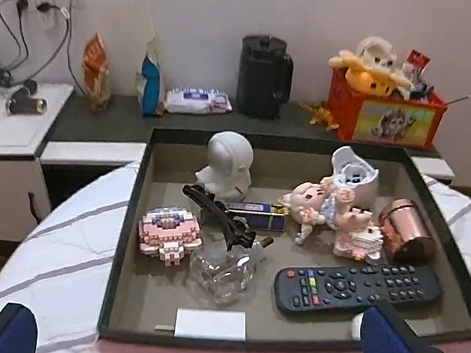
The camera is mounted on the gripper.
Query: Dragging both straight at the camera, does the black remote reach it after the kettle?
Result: no
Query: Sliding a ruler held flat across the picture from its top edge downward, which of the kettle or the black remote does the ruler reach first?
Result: the kettle
